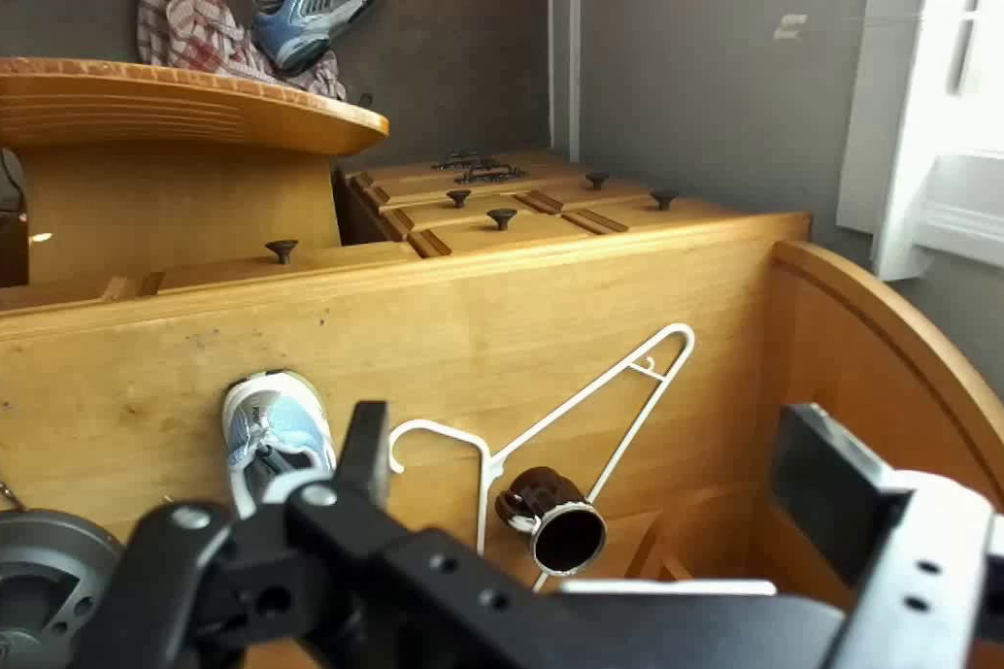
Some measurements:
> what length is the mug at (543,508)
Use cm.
10.1 centimetres
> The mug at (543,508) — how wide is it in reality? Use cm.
6.6 centimetres
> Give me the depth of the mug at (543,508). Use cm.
64.4 centimetres
